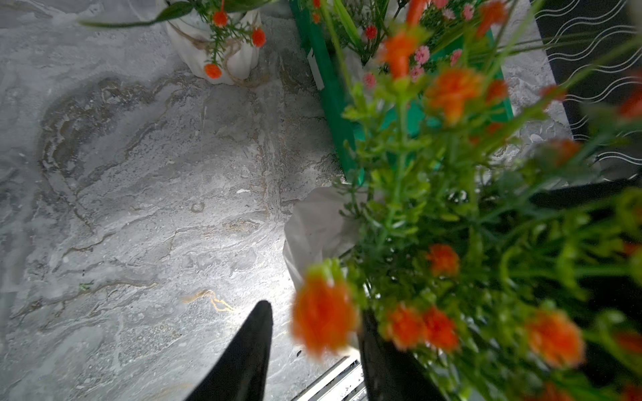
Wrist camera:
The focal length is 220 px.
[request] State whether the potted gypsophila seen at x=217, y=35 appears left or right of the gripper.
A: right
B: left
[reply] B: left
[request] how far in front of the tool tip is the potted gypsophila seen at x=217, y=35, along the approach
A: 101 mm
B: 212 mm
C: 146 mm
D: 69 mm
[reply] C: 146 mm
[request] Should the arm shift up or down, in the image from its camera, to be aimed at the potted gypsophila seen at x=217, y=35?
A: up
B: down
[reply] A: up
